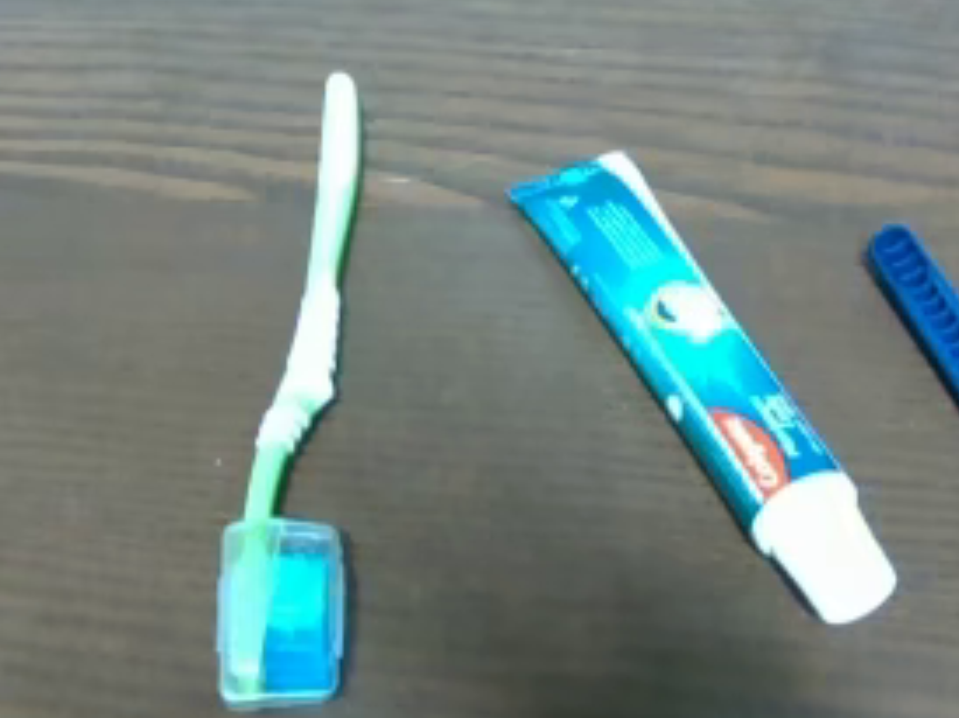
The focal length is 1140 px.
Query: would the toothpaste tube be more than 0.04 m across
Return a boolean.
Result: false
